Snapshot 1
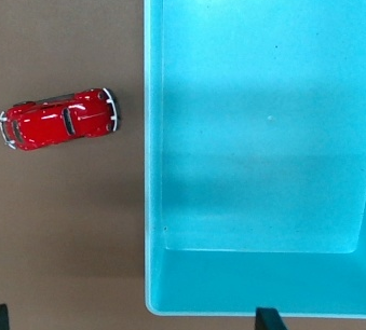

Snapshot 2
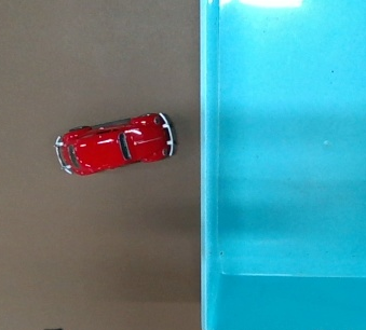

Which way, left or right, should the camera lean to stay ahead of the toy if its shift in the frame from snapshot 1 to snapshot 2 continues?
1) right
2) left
1)
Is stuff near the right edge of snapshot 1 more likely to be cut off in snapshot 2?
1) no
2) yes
2)
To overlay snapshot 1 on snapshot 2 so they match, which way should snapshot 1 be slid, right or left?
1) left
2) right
2)
